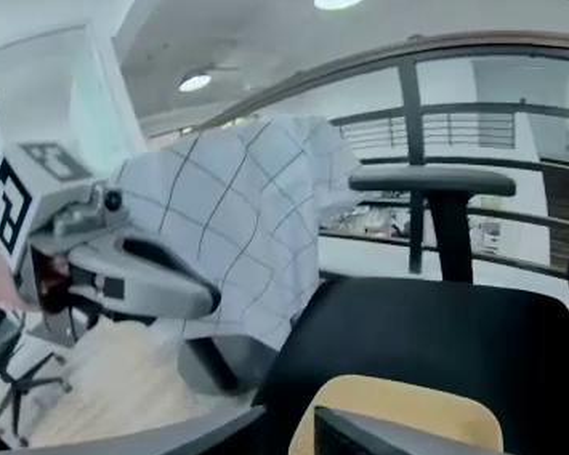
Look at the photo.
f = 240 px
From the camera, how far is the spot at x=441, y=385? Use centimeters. 19.9
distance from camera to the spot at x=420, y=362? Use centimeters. 23.2
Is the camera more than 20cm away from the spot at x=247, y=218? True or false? True
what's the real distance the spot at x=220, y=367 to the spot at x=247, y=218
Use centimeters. 59.4
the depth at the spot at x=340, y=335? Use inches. 12.2
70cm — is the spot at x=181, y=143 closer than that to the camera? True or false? True
